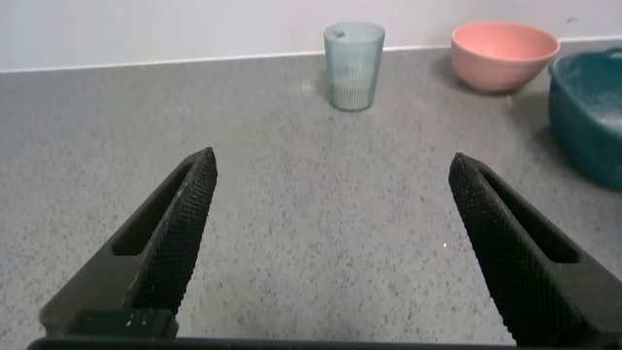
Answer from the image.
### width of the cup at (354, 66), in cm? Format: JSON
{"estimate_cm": 7.4}

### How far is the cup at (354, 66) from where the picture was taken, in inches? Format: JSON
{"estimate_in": 16.9}

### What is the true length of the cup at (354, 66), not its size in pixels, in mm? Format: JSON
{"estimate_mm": 135}

